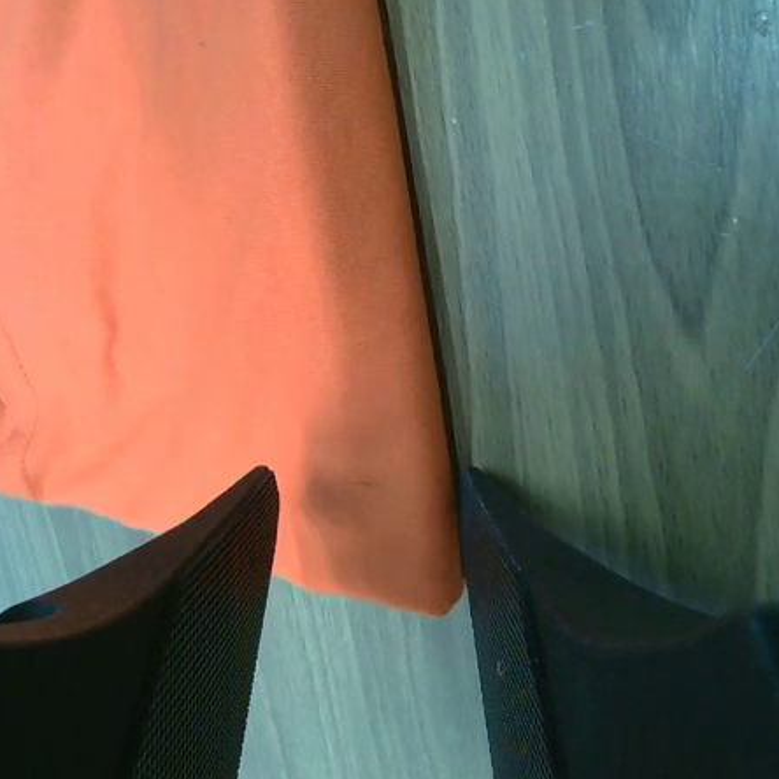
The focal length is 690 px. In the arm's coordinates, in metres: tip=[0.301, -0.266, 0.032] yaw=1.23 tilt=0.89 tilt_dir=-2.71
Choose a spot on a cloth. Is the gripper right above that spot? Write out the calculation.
Cloth: at (127, 176)
Going straight down, the gripper lands at: (367, 472)
Gap right in the image ≈ -0.084 m
Gap up in the image ≈ 0.063 m
Image right, in the arm's axes = (cos(yaw), sin(yaw)) = (cos(1.23), sin(1.23)) = (0.334, 0.942)
Image up, in the arm's axes = (-sin(yaw), cos(yaw)) = (-0.942, 0.334)
Move = gap right × image right + gap up × image up = -0.084 × (0.334, 0.942) + 0.063 × (-0.942, 0.334) = (-0.087, -0.058) m
New position = tip + move = (0.301, -0.266) + (-0.087, -0.058) = (0.214, -0.324) m
Length of the move = √((-0.087)² + (-0.058)²) = 0.105 m
Lined up (within 0.02 m)? 0.105 ≥ 0.02, so no
